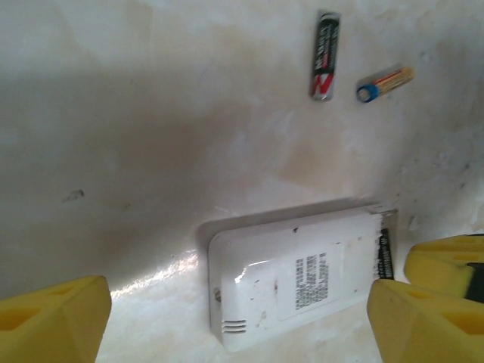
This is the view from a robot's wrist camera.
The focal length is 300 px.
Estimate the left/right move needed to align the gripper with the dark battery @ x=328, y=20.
It comes to 45 mm to the right.
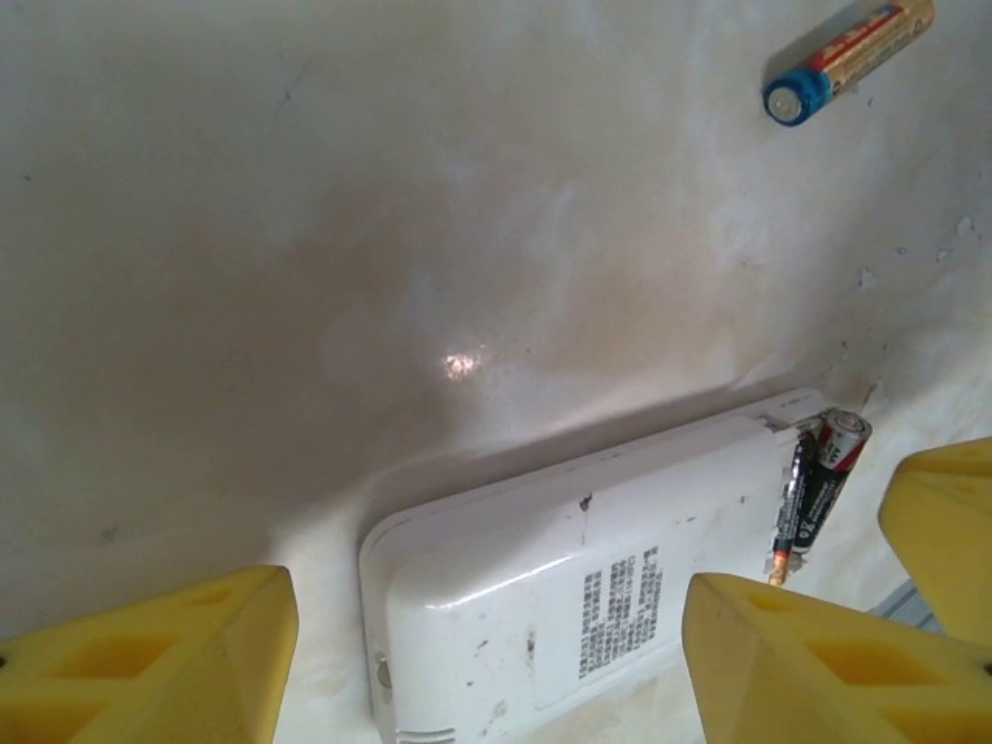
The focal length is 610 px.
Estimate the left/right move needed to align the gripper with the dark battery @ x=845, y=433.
It comes to 84 mm to the right.
